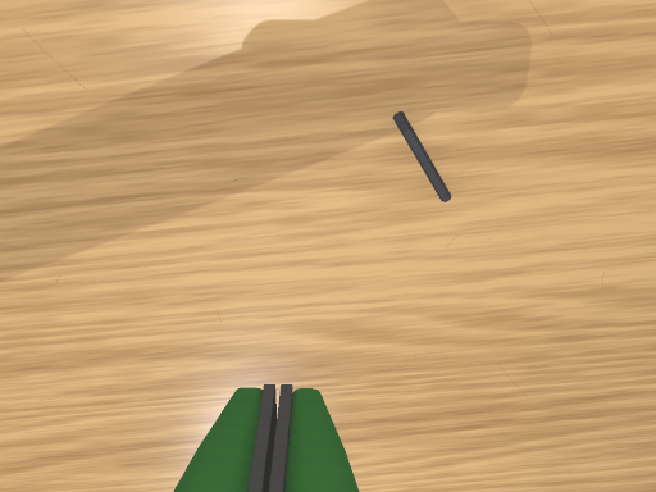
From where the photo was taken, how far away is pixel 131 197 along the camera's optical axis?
35.5 centimetres

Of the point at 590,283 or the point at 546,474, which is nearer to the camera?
the point at 590,283

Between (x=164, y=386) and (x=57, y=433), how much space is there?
9.7 centimetres

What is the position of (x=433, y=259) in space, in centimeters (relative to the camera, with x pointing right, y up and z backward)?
(6.7, -0.9, -37.8)

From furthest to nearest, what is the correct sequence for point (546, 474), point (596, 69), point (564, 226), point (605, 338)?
point (546, 474), point (605, 338), point (564, 226), point (596, 69)

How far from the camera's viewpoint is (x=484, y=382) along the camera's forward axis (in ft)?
1.401

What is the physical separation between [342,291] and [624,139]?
191 mm

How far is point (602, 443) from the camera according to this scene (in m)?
0.458

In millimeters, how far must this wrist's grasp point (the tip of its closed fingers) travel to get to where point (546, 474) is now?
423

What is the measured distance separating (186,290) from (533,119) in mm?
236

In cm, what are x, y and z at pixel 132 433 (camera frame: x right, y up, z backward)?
(-14.7, -14.1, -44.6)

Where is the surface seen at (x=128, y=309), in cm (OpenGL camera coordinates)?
(-13.2, -4.2, -39.3)

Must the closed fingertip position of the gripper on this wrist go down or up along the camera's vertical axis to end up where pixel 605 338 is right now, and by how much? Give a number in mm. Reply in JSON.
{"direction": "down", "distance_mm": 30}

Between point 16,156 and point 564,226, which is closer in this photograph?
point 16,156

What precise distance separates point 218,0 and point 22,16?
101mm

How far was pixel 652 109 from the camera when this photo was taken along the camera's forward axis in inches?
13.13

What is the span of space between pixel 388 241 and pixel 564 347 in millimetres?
152

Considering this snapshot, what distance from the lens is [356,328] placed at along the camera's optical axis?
40.3 centimetres

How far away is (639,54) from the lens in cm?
31.9

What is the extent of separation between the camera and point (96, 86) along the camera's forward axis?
1.061 ft

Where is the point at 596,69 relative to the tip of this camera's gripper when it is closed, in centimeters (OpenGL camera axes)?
(15.6, 13.0, -20.0)

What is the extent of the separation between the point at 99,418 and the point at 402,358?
0.227 meters

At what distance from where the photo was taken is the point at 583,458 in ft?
1.526

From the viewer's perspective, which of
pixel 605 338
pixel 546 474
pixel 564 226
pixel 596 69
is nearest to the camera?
pixel 596 69

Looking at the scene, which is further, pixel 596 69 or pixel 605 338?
pixel 605 338

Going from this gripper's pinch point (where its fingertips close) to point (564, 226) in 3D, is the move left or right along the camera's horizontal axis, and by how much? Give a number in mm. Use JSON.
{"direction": "right", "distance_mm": 156}

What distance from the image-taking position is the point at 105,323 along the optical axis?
1.306 ft
